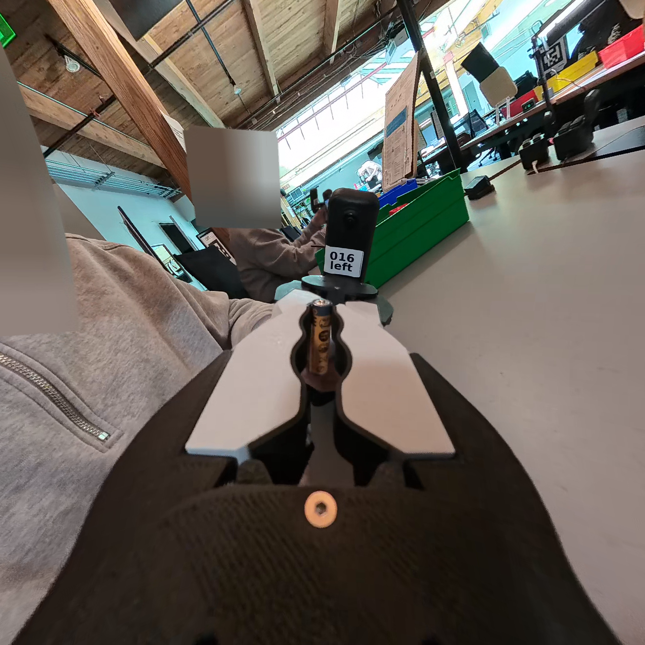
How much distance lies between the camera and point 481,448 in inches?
2.60

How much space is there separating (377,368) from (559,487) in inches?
5.04

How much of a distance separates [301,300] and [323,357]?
2.93 inches

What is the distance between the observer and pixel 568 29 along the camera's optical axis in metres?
1.485

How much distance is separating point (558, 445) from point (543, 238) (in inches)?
11.98

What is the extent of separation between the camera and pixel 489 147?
251.4cm

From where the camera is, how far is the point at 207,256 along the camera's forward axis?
4.623ft

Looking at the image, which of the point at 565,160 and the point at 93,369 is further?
the point at 565,160

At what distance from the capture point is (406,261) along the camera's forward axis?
531mm

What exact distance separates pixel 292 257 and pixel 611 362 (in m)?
1.030

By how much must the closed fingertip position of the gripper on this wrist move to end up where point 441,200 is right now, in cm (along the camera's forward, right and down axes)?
(37.8, 23.0, -22.9)

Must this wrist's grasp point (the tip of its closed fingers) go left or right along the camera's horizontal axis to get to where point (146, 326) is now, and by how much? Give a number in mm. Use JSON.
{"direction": "left", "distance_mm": 198}

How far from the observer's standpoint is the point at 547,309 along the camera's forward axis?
0.239 m

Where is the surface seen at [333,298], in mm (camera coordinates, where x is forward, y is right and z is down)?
(240, 10, -21)

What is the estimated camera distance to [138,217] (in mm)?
4570

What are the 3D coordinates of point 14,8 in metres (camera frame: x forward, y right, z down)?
(2.138, -2.430, -2.483)

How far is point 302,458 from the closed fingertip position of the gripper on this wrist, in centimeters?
16.5

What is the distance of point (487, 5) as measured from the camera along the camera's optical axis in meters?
4.866

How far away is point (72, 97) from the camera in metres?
3.116

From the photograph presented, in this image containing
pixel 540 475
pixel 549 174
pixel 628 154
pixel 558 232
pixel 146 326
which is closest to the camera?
pixel 540 475

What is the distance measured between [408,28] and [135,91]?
5.107ft

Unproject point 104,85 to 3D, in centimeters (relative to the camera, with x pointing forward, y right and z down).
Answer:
(320.0, -257.6, -279.8)

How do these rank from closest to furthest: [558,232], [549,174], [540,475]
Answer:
[540,475] < [558,232] < [549,174]

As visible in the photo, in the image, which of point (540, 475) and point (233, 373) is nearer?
point (233, 373)

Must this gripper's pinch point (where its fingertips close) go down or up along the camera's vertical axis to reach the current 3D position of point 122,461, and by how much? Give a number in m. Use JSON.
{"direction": "down", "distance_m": 0.039}

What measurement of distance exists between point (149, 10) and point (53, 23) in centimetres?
163.8

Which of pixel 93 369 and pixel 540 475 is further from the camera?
pixel 93 369
